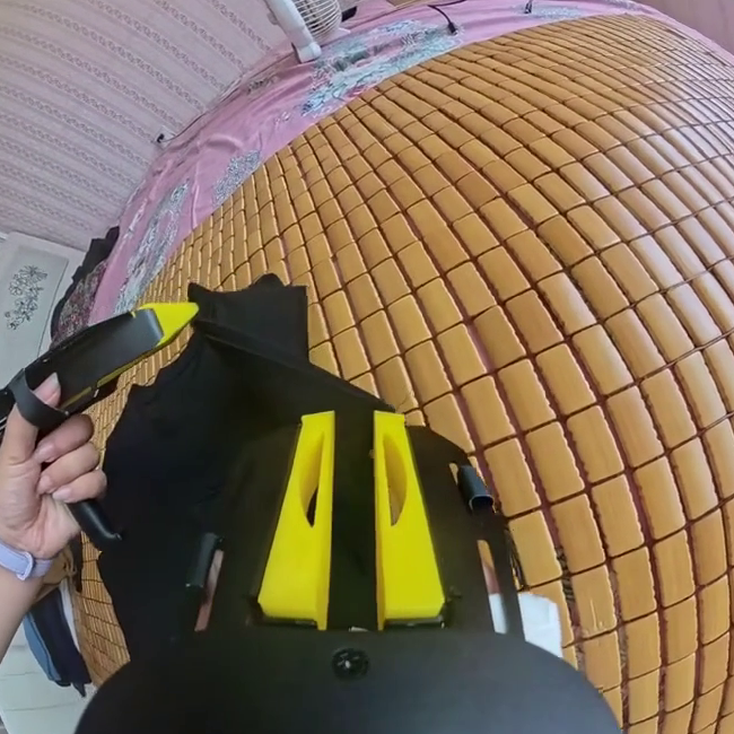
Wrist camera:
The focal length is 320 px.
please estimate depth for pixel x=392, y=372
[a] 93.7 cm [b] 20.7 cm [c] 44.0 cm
b

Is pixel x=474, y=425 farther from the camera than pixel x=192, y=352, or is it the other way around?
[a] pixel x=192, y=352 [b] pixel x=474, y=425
a

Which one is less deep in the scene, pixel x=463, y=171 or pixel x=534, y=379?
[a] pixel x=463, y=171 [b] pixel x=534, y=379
b

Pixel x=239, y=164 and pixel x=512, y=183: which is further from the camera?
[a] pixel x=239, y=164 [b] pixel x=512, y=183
a

